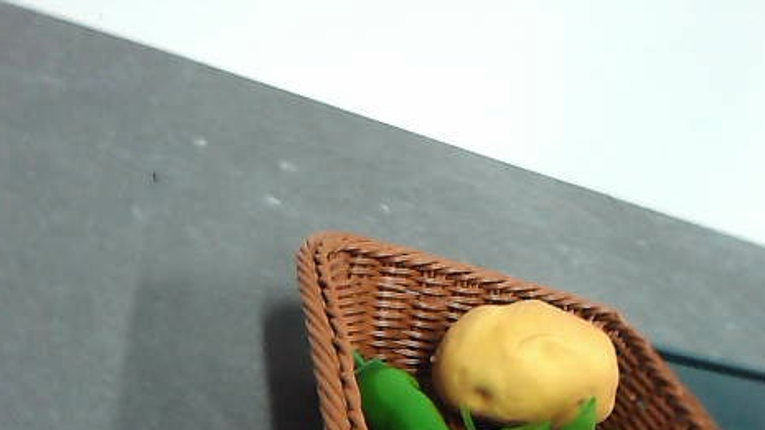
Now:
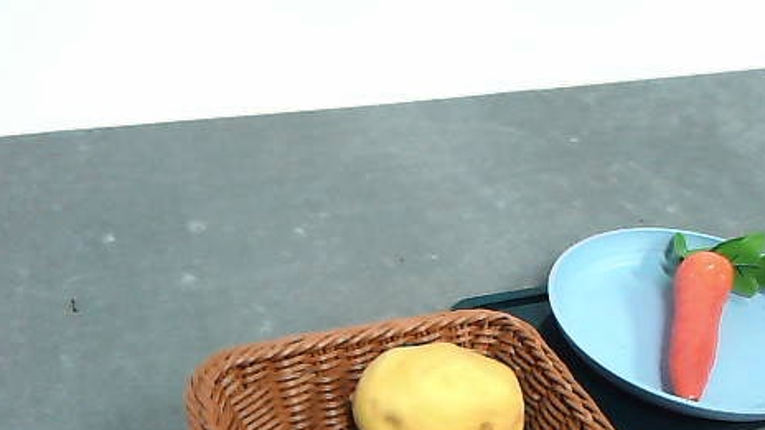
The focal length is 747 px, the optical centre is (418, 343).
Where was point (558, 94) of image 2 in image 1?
[629, 207]
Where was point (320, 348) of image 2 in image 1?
[432, 269]
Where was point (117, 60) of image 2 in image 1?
[257, 5]
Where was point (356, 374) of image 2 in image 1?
[454, 314]
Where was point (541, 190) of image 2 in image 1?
[612, 267]
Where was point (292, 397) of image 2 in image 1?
[384, 310]
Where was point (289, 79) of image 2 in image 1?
[401, 91]
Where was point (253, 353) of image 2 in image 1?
[367, 246]
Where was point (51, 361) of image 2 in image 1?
[122, 209]
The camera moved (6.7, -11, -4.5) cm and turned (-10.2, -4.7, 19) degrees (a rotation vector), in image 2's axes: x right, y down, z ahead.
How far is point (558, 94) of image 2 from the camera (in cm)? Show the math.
Same point in image 1: (629, 207)
Lens distortion: small
Without the rotation = (629, 207) rotated by (10.2, 4.7, -19) degrees = (626, -19)
Shift in y = -19 − 94 = -113 px
Pixels from centre = -19 − 343 = -362 px
Depth = (focal length × move down − pixels from centre × move ahead) / shift = (747 × (-11) − (-362) × (-4.5)) / (-113) = (-8217 − 1629) / (-113) = -9846 / (-113) = 87.1 cm
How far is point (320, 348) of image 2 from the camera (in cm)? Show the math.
Same point in image 1: (432, 269)
Lens distortion: small
Without the rotation = (432, 269) rotated by (10.2, 4.7, -19) degrees = (446, 122)
Shift in y = 122 − 348 = -226 px
Pixels from centre = 122 − 343 = -221 px
Depth = (focal length × move down − pixels from centre × move ahead) / shift = (747 × (-11) − (-221) × (-4.5)) / (-226) = (-8217 − 994.5) / (-226) = -9211.5 / (-226) = 40.8 cm
